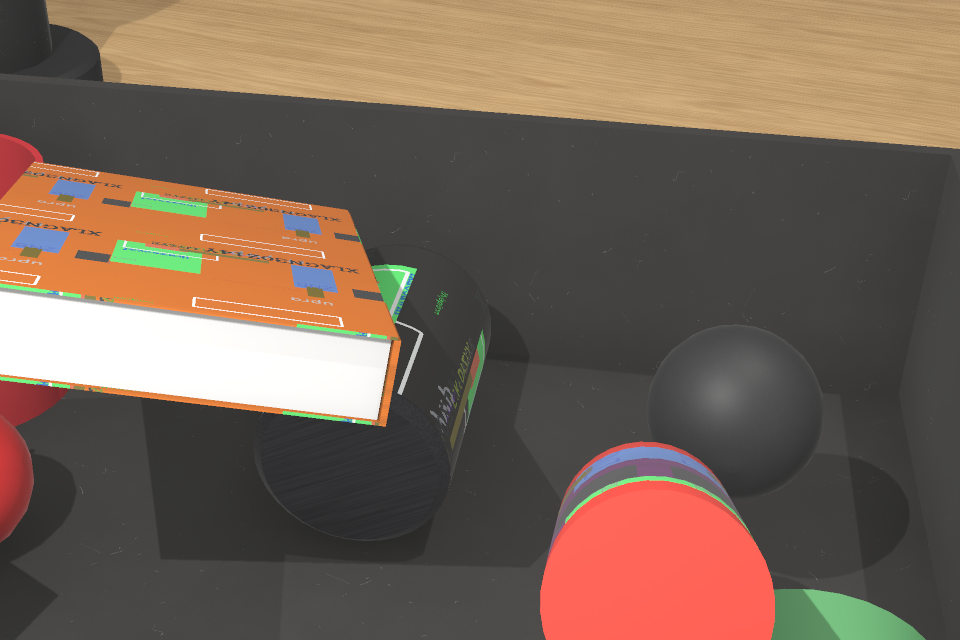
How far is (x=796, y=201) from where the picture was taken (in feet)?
1.85

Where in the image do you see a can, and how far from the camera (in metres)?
(423,418), 0.476 metres

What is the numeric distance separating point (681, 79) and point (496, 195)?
0.40 meters

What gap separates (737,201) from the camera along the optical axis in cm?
56.8

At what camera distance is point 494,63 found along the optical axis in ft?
3.14

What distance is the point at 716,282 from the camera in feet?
1.93

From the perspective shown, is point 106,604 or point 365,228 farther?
point 365,228

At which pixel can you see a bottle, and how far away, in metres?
(653, 554), 0.295 metres

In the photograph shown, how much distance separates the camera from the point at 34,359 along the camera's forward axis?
1.199 feet

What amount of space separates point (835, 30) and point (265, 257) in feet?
2.34

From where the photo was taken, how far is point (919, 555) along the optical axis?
510 millimetres

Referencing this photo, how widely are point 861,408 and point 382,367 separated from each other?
28.9 cm

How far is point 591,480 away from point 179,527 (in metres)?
0.23

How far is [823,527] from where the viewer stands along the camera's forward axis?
523 mm

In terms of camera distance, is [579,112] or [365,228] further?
[579,112]

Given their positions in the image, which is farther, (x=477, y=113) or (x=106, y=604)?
(x=477, y=113)

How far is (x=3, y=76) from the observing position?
595 millimetres

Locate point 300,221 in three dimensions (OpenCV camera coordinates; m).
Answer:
(-0.068, -0.038, 0.511)

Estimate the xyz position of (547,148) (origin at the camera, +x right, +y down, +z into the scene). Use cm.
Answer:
(2.9, -7.3, 56.9)
